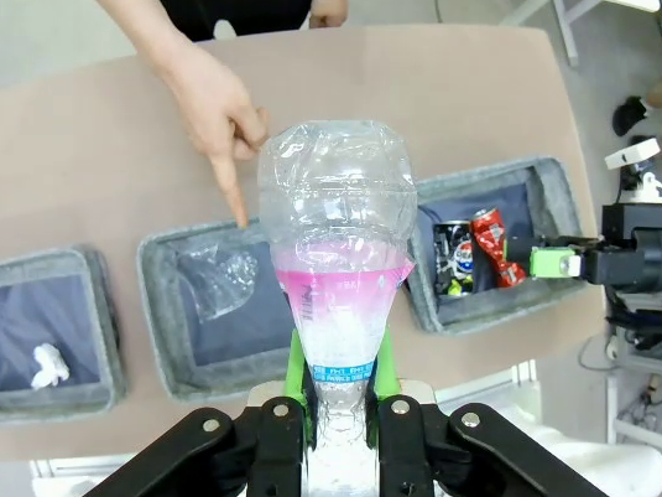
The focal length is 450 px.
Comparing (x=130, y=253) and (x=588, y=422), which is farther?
(x=588, y=422)

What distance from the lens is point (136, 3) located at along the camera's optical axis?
37.1 centimetres

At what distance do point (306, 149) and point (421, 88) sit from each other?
63.4 cm

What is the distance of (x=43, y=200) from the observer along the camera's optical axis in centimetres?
57.4

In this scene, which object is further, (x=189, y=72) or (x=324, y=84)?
(x=324, y=84)

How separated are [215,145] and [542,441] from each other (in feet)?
2.196

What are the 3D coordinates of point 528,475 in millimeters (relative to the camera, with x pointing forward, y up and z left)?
(86, -51, -45)

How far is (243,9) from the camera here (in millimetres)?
674

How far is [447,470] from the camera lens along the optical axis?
106 millimetres

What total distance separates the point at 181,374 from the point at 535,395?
0.720m

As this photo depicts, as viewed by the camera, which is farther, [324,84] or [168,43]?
[324,84]

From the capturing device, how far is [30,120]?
57.0 centimetres

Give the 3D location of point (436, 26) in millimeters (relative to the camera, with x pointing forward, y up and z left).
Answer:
(703, 384, -186)

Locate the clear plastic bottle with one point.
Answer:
[337,258]

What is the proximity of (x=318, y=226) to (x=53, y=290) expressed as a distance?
60.7 centimetres

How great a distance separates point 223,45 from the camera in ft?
2.072

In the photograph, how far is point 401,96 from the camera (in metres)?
0.685

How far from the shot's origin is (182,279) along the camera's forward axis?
604 millimetres
